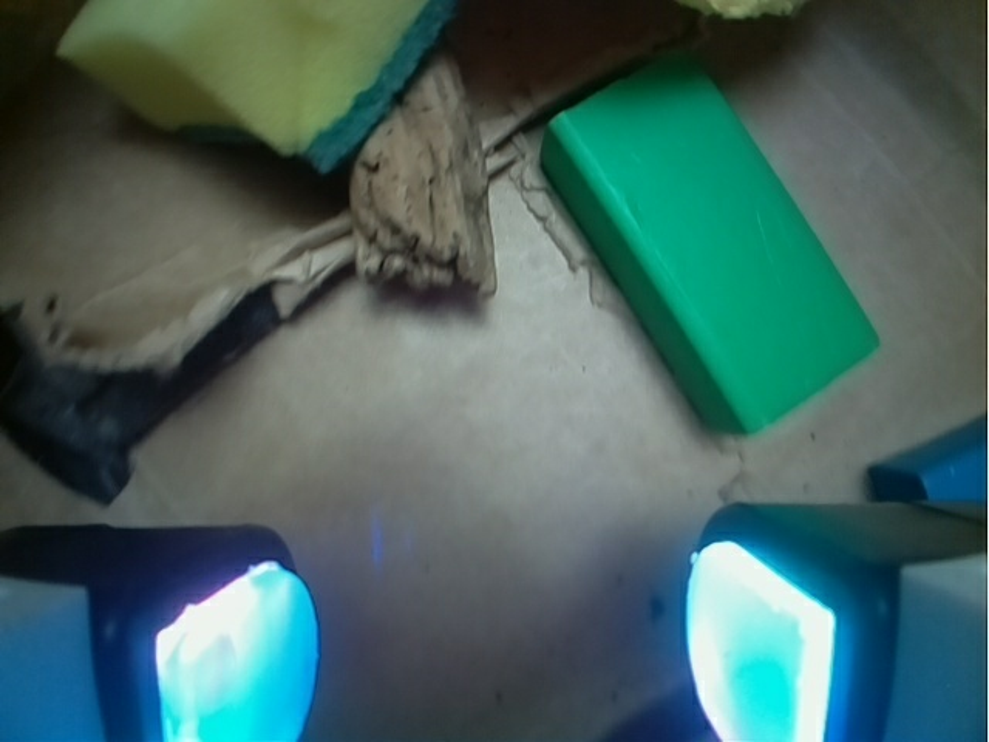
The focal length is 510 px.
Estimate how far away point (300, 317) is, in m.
0.095
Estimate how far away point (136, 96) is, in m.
0.079
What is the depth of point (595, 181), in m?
0.082
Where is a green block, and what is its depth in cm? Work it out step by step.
Position in the image: (691, 223)
Opposite edges: (606, 88), (805, 399)
Span in the image = √((805 - 606)² + (399 - 88)²) = 369 px
Real span ≈ 6.0 cm
Depth = focal length × real span / span in the image = 510 × 6.0 / 369 = 8.3 cm
